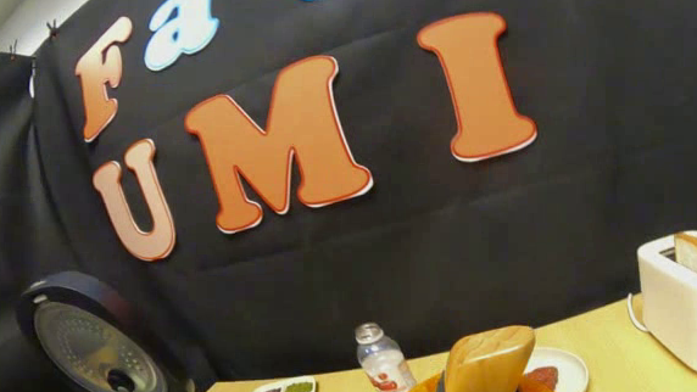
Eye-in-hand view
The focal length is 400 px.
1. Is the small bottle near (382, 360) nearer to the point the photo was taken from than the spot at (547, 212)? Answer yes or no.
Yes
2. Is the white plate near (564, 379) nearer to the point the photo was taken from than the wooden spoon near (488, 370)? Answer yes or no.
No
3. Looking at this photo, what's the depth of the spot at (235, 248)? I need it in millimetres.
Maybe 838 mm.
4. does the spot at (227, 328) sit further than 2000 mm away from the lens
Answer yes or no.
No
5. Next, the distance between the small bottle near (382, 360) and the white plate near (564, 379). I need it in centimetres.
Estimated: 26.6 cm.
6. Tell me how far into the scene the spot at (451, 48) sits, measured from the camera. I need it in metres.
The camera is 0.663 m from the spot at (451, 48).
